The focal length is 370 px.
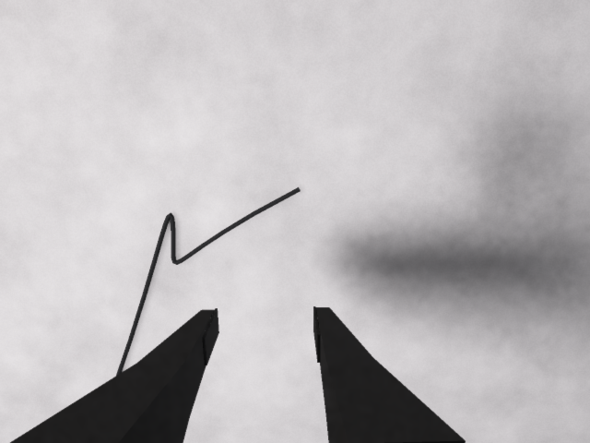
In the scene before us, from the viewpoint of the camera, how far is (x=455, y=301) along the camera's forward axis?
0.820 ft

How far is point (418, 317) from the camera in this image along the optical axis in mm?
253

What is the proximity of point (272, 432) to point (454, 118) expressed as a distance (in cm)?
25.5

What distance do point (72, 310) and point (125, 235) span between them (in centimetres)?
7.0

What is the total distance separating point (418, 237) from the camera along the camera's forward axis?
241 millimetres

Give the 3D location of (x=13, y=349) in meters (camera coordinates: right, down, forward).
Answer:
(-0.205, 0.093, 0.267)

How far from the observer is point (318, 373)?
264 millimetres

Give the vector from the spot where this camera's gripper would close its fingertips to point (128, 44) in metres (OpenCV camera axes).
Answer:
(-0.090, -0.142, 0.088)

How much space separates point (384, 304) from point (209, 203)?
0.137 m

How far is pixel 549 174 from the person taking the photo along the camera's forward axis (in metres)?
0.231

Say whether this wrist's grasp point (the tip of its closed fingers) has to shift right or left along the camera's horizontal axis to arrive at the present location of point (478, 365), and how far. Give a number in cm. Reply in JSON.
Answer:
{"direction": "right", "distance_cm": 14.1}

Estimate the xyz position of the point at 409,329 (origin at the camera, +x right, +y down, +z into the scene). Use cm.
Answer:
(8.0, 7.5, 25.5)

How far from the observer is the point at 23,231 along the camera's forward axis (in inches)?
9.76

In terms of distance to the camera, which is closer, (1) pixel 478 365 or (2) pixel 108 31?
(2) pixel 108 31

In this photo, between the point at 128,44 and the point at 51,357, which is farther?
the point at 51,357

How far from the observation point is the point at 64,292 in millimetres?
257

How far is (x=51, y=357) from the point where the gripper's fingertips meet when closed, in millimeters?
224

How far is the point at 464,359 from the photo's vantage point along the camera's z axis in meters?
0.259

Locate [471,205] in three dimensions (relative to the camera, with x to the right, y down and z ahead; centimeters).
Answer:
(11.4, -1.0, 23.6)

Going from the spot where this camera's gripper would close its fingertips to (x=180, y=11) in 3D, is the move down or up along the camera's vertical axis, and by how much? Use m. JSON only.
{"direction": "up", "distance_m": 0.160}

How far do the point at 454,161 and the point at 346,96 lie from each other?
7.9 cm

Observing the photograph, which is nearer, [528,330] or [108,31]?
[108,31]

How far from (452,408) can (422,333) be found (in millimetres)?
65

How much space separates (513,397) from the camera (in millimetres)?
264

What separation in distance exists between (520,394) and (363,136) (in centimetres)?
21.7
